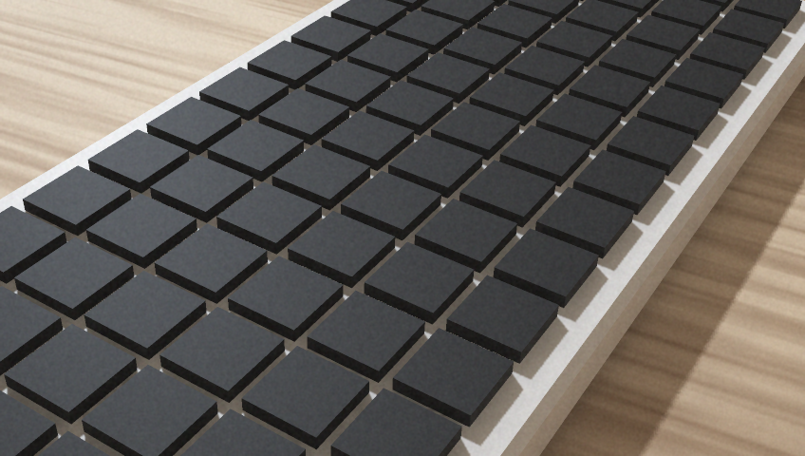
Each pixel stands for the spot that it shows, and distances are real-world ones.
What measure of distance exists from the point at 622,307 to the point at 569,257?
0.049 ft

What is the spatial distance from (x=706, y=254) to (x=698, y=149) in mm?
27

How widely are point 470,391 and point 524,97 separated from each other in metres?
0.106

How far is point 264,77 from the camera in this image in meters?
0.274

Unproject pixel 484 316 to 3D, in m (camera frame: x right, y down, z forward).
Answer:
(0.016, 0.017, 0.203)

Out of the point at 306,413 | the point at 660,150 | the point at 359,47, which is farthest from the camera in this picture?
the point at 359,47

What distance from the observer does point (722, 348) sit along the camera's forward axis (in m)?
0.223

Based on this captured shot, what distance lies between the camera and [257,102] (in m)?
0.264

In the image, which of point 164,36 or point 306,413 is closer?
point 306,413

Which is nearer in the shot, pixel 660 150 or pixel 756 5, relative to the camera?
pixel 660 150

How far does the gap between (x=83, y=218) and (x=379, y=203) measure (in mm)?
63

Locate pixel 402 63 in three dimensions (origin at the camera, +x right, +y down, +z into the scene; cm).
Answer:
(0.0, -4.4, 28.3)

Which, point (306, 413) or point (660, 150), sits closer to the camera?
point (306, 413)

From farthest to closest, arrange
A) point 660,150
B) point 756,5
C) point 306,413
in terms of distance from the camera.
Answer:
point 756,5 > point 660,150 > point 306,413

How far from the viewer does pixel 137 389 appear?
0.605ft

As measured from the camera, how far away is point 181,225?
8.75 inches

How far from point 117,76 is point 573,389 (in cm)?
17.3

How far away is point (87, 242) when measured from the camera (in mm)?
221

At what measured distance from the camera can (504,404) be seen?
18.9 cm

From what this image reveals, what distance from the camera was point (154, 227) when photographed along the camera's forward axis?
22.1cm

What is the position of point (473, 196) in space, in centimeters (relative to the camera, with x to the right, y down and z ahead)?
(1.6, -0.7, 23.5)

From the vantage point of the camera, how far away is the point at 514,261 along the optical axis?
0.710 ft
